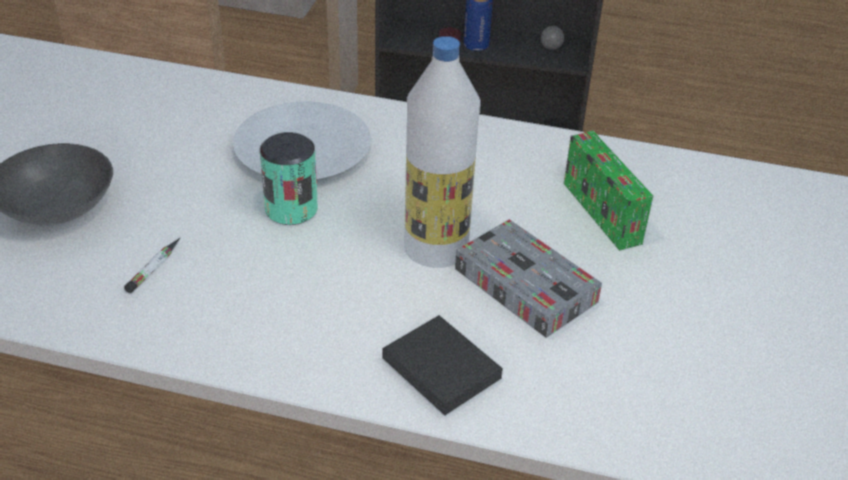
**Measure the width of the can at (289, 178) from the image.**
7 cm

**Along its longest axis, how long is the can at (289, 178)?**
13 cm

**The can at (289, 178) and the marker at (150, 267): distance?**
21 cm

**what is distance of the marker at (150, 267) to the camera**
131 cm

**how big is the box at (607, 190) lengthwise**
17 cm

